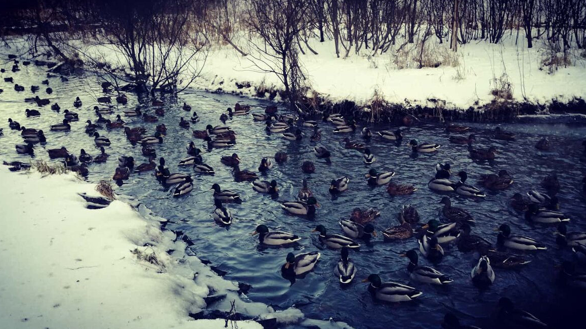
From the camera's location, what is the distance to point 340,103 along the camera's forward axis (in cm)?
1826

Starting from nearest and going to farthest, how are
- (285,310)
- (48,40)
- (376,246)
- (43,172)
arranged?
(285,310)
(376,246)
(43,172)
(48,40)

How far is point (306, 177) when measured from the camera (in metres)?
12.6

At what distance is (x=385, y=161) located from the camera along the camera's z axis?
1355 cm

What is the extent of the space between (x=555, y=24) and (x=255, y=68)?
52.2ft

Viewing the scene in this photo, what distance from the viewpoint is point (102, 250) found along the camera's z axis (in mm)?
7547

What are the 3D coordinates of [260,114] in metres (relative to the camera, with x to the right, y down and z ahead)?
(-1.47, -2.25, 18.12)

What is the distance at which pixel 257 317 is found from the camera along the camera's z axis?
677 centimetres

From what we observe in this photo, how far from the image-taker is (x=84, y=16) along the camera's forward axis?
3172 centimetres

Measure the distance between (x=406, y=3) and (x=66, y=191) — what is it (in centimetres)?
2004

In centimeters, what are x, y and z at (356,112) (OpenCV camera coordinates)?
(285, -235, 1801)

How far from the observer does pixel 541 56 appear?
19.1m

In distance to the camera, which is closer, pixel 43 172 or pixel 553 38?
pixel 43 172

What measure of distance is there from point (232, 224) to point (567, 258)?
24.3 feet

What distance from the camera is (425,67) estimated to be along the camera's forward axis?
19.9 m

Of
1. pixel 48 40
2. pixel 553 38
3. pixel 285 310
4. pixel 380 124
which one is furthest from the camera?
pixel 48 40

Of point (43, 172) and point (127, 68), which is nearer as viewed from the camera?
point (43, 172)

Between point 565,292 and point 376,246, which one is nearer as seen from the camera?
point 565,292

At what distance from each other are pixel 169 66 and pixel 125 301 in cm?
2143

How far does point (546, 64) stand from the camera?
59.6 feet

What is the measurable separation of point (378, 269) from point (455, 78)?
12.7 meters

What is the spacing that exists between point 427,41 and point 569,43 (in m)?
7.15

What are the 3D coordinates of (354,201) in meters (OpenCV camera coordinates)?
(1.70, 1.00, 10.97)
